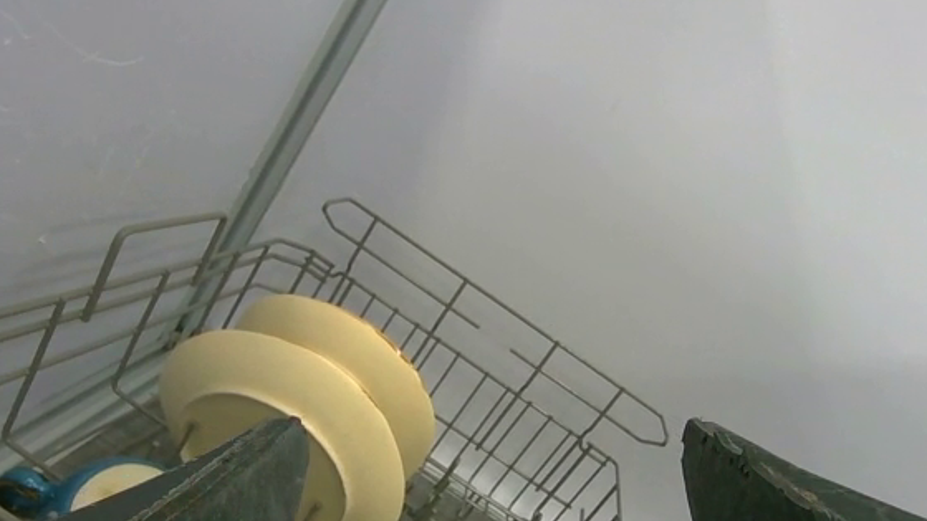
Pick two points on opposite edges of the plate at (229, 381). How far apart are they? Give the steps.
Real size ≈ 18.9 cm
Edges: (175, 349), (399, 513)
Size in pixels = √((399 − 175)² + (513 − 349)²) = 278 px
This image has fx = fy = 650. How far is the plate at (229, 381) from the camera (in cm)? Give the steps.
Distance = focal length × real size ÷ size in pixels = 650 × 18.9 ÷ 278 = 44.2 cm
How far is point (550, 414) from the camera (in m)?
0.784
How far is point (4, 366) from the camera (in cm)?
44.8
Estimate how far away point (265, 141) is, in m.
0.668
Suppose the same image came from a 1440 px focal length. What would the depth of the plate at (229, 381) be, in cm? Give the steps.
Distance = focal length × real size ÷ size in pixels = 1440 × 18.9 ÷ 278 = 97.9 cm
